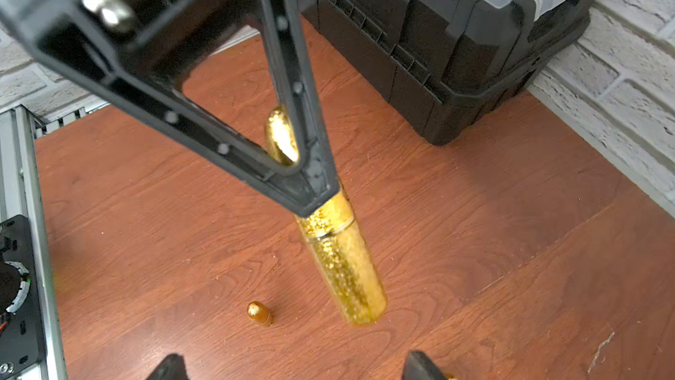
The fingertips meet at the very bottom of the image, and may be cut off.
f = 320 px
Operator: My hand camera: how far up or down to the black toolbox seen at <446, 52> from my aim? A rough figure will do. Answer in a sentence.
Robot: To line the gripper up with the black toolbox seen at <446, 52> in its own frame, it must move 6 cm up.
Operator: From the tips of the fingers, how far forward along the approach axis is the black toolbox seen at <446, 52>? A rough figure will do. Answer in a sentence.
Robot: Ignoring sideways offset, the black toolbox seen at <446, 52> is ahead of the fingertips along the tool axis by 30 cm.
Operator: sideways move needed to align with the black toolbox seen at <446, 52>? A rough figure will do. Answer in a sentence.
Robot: Taken left-right from the claw, the black toolbox seen at <446, 52> is located 15 cm to the right.
